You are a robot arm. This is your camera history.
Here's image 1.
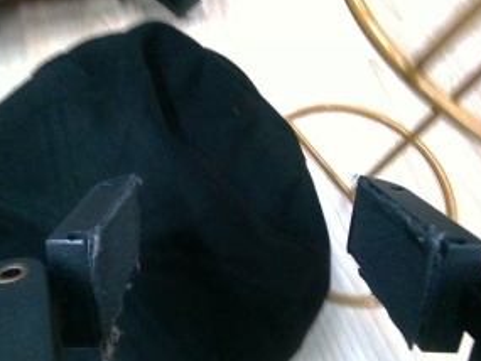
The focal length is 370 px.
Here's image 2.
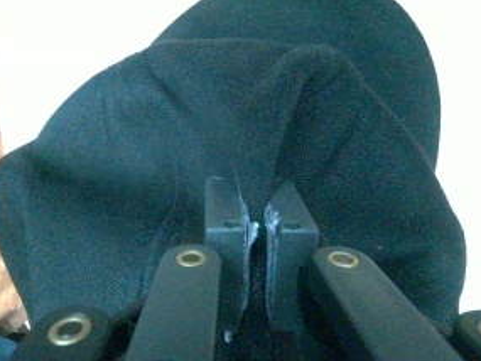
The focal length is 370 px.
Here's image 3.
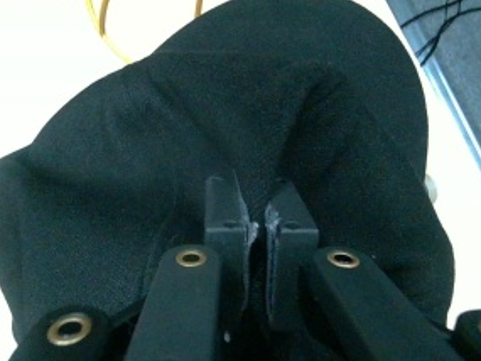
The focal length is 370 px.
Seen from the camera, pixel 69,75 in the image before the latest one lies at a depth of 28.1 centimeters.
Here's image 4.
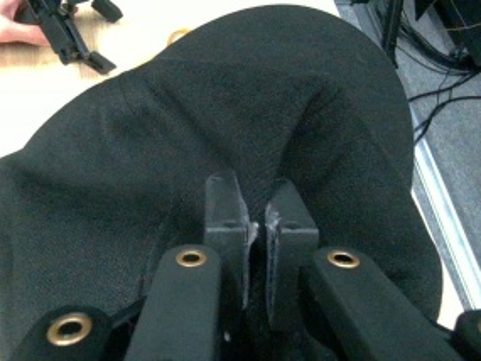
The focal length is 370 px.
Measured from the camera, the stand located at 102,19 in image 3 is 44.5 centimeters away.
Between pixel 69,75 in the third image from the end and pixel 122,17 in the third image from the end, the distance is 6.2 centimeters.
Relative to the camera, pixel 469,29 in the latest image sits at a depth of 147.8 centimeters.
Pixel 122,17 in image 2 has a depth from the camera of 28.7 centimeters.
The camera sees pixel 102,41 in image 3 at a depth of 44.1 centimeters.
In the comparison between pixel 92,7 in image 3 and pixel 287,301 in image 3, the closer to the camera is pixel 287,301 in image 3.
